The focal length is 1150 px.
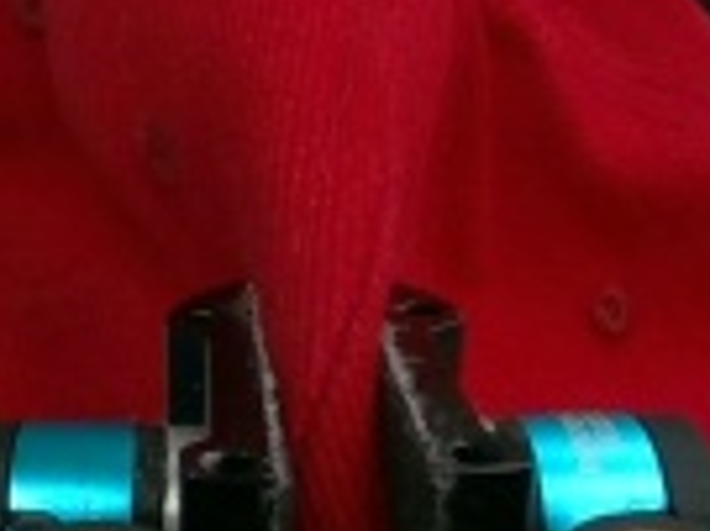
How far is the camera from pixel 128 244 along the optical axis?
0.480 ft

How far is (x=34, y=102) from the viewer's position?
165 millimetres

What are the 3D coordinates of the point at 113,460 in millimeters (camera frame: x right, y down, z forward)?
(-17, 14, 80)

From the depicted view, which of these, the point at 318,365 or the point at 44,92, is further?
the point at 44,92

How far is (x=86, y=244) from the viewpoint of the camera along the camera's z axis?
0.150 m

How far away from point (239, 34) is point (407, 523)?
56mm

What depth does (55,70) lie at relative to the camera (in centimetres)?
16.0

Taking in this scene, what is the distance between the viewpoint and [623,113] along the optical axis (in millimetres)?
173

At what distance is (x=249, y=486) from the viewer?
0.251 feet

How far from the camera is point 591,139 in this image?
17.0 cm

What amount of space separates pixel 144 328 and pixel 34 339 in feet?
0.051

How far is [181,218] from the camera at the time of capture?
128 mm

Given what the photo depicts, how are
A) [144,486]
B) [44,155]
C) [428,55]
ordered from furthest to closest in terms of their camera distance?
[44,155] → [428,55] → [144,486]

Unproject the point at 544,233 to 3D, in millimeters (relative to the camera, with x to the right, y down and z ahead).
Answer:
(26, -4, 170)

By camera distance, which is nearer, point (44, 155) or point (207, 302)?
point (207, 302)

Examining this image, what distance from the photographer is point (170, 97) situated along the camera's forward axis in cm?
12.5

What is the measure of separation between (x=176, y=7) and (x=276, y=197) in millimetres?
38

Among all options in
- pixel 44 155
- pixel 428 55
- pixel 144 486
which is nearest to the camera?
pixel 144 486

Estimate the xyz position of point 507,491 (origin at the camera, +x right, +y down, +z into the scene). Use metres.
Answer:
(0.010, 0.015, 0.078)

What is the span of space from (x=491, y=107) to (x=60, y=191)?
6.2 cm

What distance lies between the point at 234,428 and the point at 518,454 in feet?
0.066

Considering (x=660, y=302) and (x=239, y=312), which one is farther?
(x=660, y=302)

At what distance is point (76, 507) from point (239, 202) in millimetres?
38
